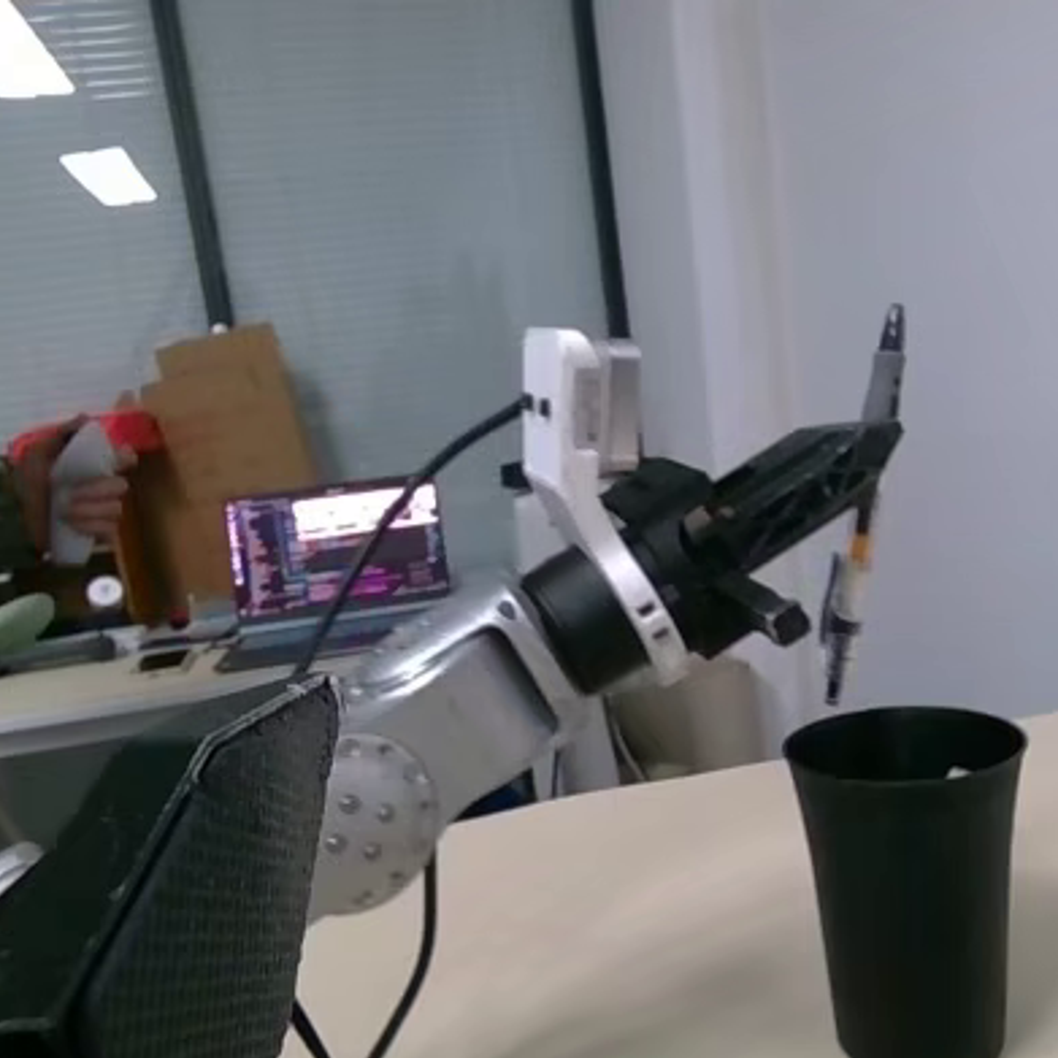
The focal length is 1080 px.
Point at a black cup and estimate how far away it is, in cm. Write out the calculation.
Pixel: (924, 1002)
Opposite edges: (814, 889), (1006, 901)
Size in the image = √((1006 - 814)² + (901 - 889)²) = 192 px
Physical size ≈ 6.5 cm
Distance = focal length × physical size / size in the image = 1080 × 6.5 / 192 = 36.6 cm
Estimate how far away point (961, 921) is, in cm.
35.8
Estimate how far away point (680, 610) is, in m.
0.36
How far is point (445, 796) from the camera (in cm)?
34.1
